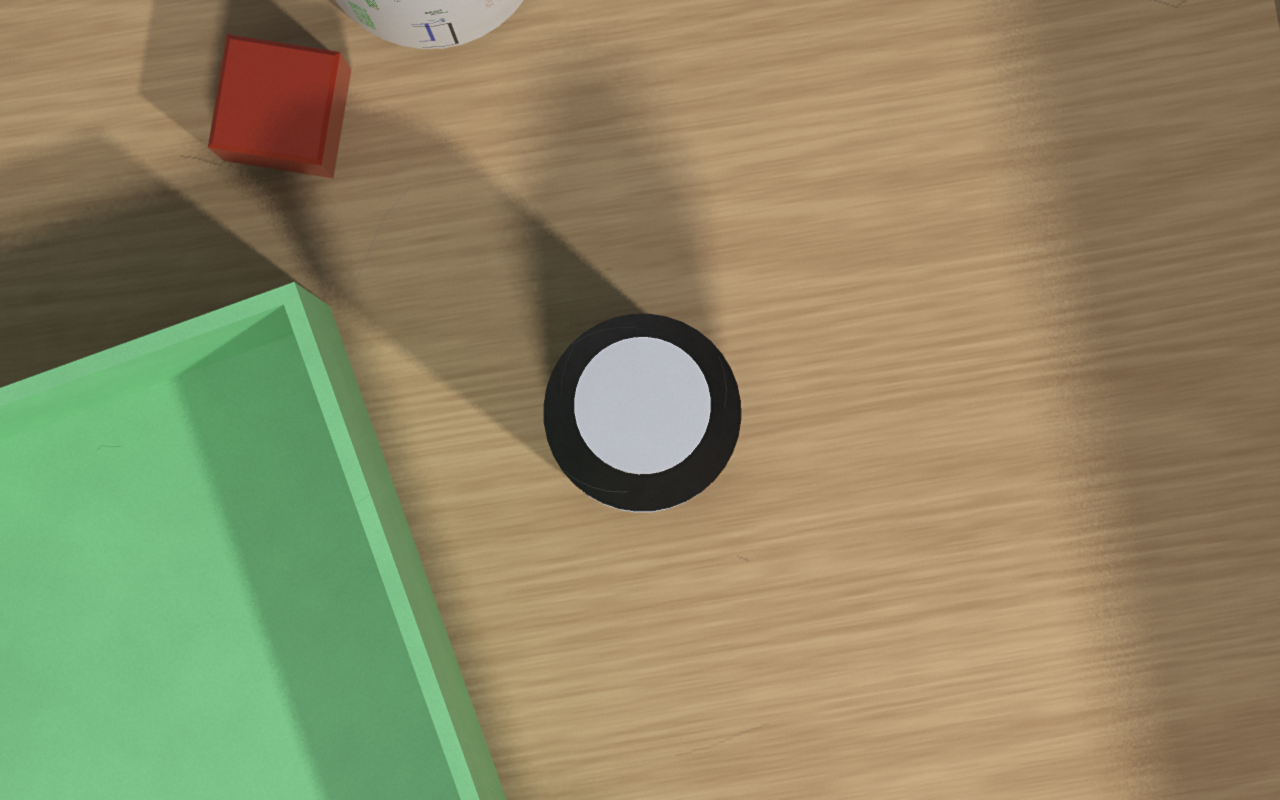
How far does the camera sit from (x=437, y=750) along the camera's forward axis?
725 millimetres

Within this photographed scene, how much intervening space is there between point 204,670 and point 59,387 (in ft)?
0.335

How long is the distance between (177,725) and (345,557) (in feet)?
0.207

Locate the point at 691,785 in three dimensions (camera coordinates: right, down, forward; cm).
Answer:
(1.4, 10.3, 72.7)

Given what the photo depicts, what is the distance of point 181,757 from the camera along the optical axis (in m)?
0.725

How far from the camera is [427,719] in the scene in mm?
725

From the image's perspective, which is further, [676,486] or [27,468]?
[27,468]

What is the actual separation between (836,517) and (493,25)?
0.160 metres

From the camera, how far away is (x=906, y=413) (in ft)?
2.400

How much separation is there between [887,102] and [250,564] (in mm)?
211

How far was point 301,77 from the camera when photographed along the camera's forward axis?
70.5 cm

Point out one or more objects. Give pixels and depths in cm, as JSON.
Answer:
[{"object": "bottle", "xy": [642, 412], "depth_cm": 59.7}]

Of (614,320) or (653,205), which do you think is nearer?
(614,320)

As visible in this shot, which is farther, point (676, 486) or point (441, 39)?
point (441, 39)

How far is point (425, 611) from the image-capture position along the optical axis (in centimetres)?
68.9

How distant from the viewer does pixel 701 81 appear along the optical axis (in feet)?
2.413

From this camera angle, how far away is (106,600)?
0.726 meters

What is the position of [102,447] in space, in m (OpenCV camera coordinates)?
(-0.144, 0.013, 0.728)
